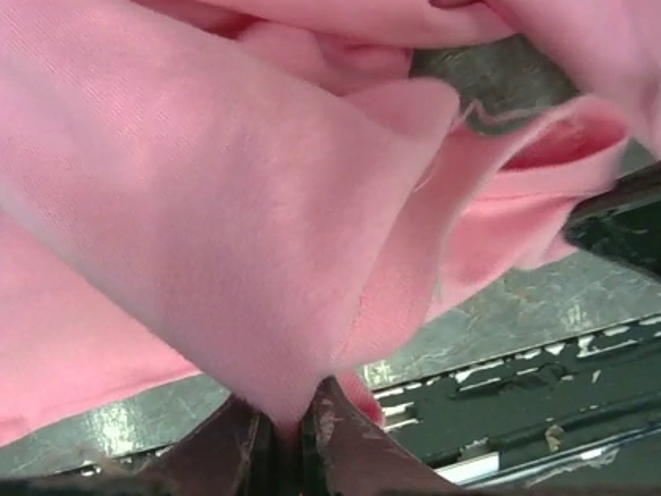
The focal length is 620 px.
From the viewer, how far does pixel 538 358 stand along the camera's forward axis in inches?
12.08

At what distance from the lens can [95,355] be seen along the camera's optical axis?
227 mm

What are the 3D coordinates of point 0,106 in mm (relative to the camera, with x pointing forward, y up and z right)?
(143, 33, -77)

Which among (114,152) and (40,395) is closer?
(114,152)

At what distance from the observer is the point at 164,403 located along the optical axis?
10.49 inches

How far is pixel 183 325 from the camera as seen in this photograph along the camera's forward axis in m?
0.129

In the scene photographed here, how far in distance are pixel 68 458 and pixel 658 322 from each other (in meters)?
0.293

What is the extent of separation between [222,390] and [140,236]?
15.4 cm

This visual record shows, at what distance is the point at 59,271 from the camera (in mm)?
210

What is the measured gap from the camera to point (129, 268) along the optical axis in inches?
5.26

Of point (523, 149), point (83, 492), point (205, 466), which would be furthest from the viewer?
point (523, 149)

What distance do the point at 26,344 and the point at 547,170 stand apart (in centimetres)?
18.9

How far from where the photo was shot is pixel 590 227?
0.197 m

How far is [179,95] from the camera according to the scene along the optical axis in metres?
0.136

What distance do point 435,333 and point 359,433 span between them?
20.4cm

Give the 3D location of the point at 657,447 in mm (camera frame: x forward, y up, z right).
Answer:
(328, -106, 173)

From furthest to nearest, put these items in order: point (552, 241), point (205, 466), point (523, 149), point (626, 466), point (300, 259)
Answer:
point (626, 466) → point (552, 241) → point (523, 149) → point (300, 259) → point (205, 466)

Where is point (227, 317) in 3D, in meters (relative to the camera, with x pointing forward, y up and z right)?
(0.125, -0.014, -0.021)

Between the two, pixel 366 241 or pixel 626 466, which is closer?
pixel 366 241

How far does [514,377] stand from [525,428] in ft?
0.093

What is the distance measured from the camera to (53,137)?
138 mm

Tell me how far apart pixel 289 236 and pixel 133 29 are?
0.060 m

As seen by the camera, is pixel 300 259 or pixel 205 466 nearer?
pixel 205 466
